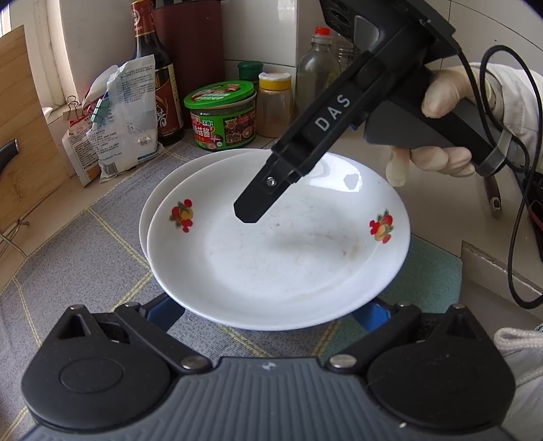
Q1. So how far away from us is the dark sauce bottle near (163,85) in this picture? Roughly is fine.
A1. 12 inches.

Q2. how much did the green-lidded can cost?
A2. can't tell from the photo

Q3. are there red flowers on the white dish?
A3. yes, there are

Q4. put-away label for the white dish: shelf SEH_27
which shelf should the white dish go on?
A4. shelf SEH_27

Q5. The top plate near (278,251) is how far from the camera? Roughly is fine.
A5. 7 inches.

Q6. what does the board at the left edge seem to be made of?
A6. wood

